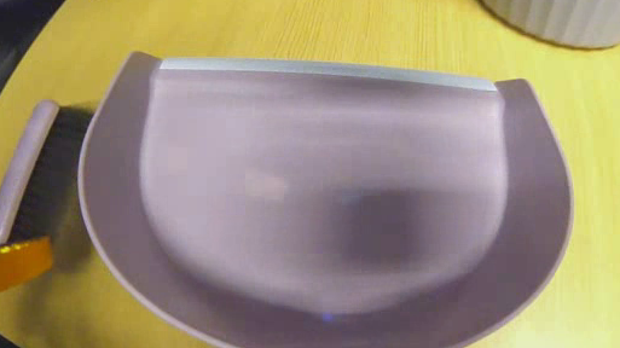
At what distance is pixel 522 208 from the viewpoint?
15.8 centimetres

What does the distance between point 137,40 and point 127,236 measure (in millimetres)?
342

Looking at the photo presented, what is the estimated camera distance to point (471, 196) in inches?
6.79

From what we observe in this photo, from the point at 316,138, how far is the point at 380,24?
183 mm

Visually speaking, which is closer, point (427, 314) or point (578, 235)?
point (427, 314)

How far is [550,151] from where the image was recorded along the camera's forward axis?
151mm

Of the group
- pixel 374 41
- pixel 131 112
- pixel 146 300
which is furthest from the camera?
pixel 374 41

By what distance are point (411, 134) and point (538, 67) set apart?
16.7 centimetres

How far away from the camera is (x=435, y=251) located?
16.4 centimetres

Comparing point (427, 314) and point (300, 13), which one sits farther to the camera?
point (300, 13)

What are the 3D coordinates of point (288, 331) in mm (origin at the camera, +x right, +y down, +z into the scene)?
(-9, 68, 137)

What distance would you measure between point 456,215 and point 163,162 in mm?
141

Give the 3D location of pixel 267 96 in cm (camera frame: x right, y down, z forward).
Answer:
(-2.1, -4.2, 18.3)

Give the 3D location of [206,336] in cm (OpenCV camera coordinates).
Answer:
(-3.7, 6.3, 11.8)

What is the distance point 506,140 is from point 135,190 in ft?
0.598

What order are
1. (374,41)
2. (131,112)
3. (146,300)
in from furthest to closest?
(374,41) → (131,112) → (146,300)

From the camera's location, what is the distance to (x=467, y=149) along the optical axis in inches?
7.08

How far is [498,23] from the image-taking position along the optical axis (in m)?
0.280

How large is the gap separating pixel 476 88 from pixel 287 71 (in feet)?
0.313

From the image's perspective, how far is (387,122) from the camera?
0.184m

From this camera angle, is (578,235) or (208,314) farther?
(578,235)

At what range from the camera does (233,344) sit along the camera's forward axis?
119 millimetres

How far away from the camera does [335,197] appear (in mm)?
177
